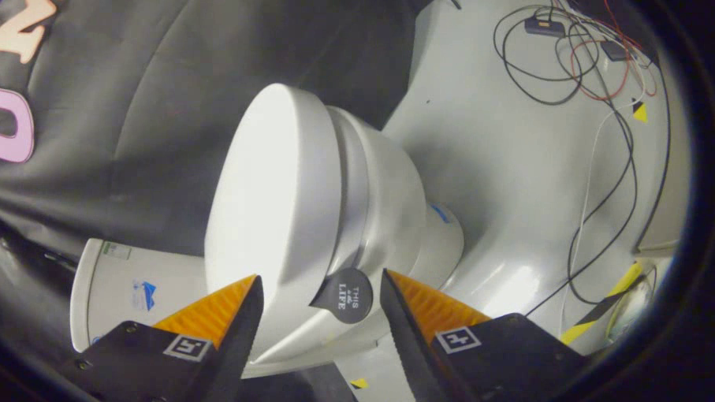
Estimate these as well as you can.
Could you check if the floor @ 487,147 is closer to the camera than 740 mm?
Yes

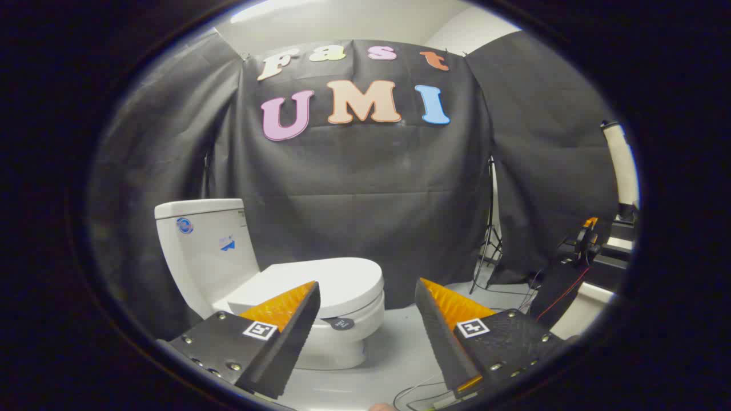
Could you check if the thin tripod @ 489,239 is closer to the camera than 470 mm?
No

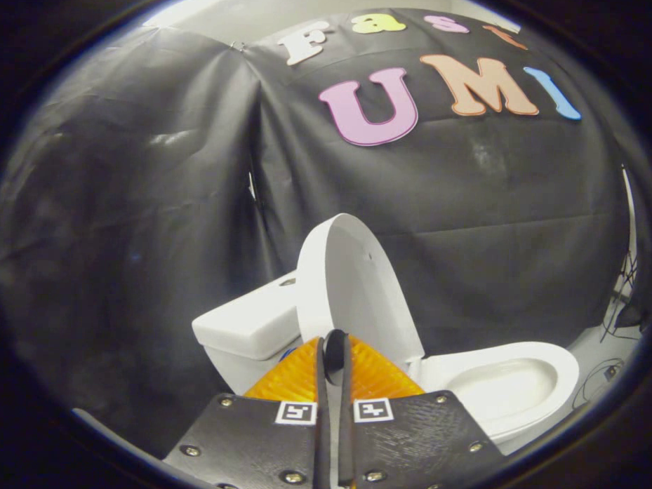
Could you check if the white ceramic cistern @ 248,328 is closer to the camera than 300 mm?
Yes

